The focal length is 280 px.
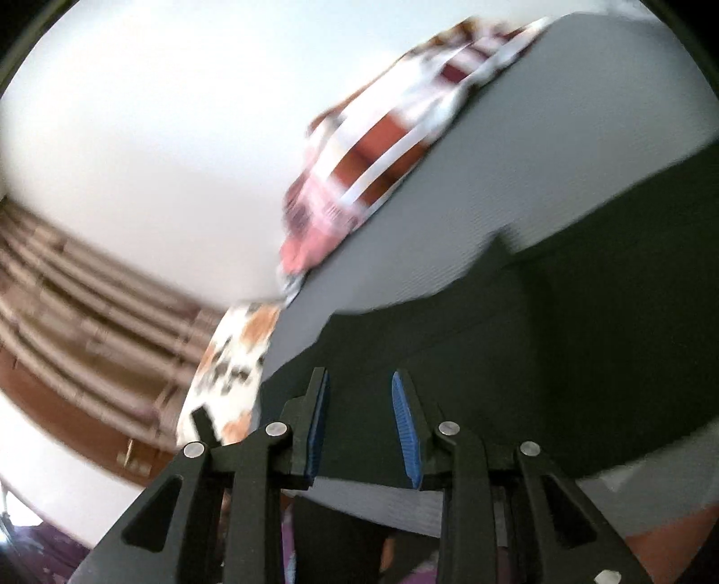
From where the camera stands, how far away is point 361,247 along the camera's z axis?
499mm

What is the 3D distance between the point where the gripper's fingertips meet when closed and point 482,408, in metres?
0.10

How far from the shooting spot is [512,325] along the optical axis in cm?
17.3

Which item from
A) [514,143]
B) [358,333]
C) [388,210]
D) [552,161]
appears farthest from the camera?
[388,210]

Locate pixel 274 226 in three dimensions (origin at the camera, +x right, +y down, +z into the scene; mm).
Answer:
(-247, -235, 775)

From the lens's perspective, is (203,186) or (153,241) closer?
(203,186)

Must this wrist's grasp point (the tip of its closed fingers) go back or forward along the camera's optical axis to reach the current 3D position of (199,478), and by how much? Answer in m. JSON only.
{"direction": "back", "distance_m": 0.074}

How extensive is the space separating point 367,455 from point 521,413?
15.9 centimetres

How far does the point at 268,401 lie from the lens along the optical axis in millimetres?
494

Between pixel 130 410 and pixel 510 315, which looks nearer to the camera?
pixel 510 315

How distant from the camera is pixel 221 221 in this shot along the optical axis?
76.8cm

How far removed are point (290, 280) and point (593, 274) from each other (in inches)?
28.34

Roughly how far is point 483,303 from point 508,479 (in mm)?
163

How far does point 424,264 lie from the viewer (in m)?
0.30

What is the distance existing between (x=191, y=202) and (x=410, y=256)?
743 millimetres

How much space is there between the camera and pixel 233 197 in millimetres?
699

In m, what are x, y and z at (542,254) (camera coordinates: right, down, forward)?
(0.135, -0.037, 0.169)

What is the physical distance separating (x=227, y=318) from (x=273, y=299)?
0.21m

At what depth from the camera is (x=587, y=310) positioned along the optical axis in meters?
0.12

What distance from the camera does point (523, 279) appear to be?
17.7cm

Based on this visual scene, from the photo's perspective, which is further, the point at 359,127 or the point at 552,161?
the point at 359,127

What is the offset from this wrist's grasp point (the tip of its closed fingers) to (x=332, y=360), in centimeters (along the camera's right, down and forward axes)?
(-3.7, 4.0, 25.5)

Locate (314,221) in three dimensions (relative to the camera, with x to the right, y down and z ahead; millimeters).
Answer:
(-87, -171, 544)

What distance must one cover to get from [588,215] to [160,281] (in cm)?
139.3

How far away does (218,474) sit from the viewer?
0.211ft

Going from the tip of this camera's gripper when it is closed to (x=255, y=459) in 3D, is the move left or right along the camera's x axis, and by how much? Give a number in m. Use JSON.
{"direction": "left", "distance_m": 0.030}

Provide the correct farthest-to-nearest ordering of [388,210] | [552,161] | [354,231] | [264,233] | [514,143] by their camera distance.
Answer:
[264,233], [354,231], [388,210], [514,143], [552,161]
